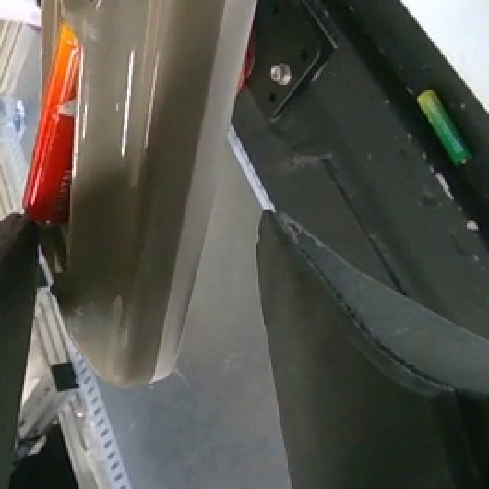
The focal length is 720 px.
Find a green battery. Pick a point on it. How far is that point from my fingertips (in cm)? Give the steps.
Where the fingertips would meet: at (147, 219), depth ≈ 14.9 cm
Green battery: at (438, 119), depth ≈ 38.4 cm
Forward = object depth - fingertip depth = 38.4 - 14.9 = 23.5 cm
Right of the fingertips ≈ 15.3 cm
Down from the fingertips ≈ -2.7 cm
Total distance = √(forward² + right² + down²) = √(23.5² + 15.3² + (-2.7)²) = 28.2 cm
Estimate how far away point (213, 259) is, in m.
0.55
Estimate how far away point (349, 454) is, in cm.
7.6
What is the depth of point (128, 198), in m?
0.11
